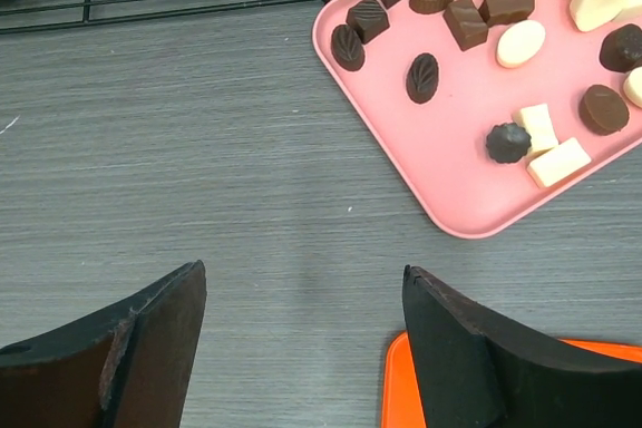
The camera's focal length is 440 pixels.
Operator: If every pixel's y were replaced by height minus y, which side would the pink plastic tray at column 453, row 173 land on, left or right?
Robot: right
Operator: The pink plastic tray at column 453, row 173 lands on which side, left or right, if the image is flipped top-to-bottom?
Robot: right
